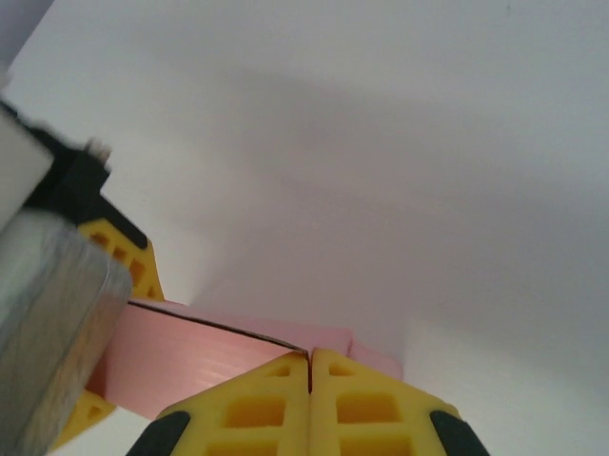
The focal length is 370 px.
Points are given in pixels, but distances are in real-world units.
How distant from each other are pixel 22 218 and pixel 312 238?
18.1 centimetres

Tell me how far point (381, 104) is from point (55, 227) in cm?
22.4

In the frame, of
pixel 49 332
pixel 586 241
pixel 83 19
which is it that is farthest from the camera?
pixel 83 19

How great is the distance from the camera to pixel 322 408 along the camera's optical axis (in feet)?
0.212

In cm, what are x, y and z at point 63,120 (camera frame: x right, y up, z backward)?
(-26.7, 11.8, -40.4)

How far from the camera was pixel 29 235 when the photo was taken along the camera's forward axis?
0.211 feet

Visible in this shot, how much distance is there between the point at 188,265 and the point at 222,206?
4.9cm

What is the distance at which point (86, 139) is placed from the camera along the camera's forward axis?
1.225 ft

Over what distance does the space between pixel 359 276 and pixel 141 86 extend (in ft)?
0.978

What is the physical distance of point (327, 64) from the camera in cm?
28.1

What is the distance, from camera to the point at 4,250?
62 mm

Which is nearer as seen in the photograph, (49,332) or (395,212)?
(49,332)

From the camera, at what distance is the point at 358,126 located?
0.252 m

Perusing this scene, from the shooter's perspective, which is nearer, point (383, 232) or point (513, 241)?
point (513, 241)

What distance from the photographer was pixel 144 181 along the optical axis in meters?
0.318

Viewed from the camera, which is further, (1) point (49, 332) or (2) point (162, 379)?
(2) point (162, 379)

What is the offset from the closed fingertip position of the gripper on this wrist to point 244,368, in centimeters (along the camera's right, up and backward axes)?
(-1.7, -0.2, -0.4)

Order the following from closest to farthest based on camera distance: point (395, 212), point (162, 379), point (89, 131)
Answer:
point (162, 379)
point (395, 212)
point (89, 131)

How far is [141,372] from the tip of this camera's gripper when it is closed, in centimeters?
6.9

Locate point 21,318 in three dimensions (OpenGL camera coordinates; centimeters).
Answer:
(-4.8, -1.5, -6.2)

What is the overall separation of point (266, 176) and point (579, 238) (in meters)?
0.189

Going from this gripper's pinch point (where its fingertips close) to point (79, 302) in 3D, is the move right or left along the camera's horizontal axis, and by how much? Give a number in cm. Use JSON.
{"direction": "left", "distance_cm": 4.3}

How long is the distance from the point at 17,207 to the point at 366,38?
270 millimetres

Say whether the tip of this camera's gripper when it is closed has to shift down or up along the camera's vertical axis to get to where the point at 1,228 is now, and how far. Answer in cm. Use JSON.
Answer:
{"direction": "up", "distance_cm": 3.6}

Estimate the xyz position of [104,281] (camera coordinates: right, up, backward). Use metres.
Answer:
(-0.039, -0.011, -0.072)

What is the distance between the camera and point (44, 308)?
64mm

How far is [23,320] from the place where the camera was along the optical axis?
6.2 cm
